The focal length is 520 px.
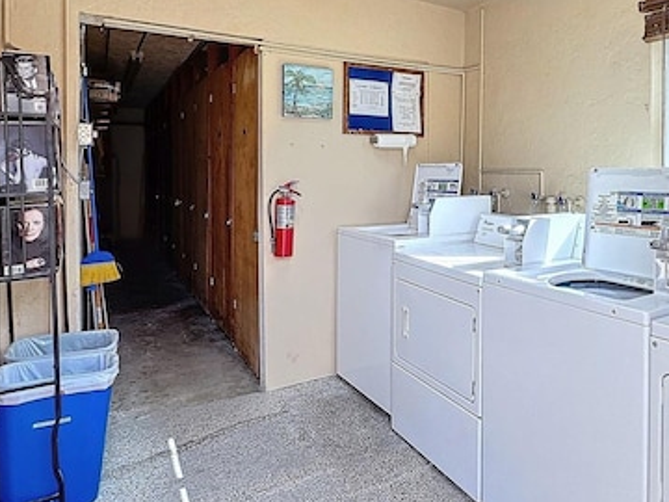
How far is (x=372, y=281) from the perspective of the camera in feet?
9.92

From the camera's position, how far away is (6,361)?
8.62 ft

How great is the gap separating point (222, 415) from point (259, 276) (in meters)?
0.79

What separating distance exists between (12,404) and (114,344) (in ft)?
1.54

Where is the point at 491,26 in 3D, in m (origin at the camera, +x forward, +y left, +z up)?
(3.28, -1.10, 1.56)

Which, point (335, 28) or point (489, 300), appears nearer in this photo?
point (489, 300)

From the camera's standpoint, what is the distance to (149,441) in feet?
9.67

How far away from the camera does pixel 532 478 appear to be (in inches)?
75.5

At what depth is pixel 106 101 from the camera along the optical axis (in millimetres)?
4911

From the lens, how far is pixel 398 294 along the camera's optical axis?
8.93 feet

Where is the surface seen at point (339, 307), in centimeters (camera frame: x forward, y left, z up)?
(348, -6, -34)

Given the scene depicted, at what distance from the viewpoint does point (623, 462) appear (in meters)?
1.55

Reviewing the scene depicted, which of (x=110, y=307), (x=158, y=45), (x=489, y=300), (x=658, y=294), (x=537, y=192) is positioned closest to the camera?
(x=658, y=294)

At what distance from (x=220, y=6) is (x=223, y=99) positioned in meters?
1.13

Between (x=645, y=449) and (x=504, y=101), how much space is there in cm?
237

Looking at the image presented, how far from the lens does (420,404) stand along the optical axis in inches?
102

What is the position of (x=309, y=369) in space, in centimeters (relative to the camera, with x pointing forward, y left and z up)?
(353, 12, -73)

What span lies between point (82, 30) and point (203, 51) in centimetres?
176

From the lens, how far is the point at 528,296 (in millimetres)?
1850

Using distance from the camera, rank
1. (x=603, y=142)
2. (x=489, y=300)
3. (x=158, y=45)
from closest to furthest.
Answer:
(x=489, y=300)
(x=603, y=142)
(x=158, y=45)

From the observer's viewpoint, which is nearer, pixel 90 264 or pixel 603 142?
pixel 603 142

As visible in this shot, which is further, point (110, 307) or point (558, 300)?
point (110, 307)

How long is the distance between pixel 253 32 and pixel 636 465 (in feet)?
9.23
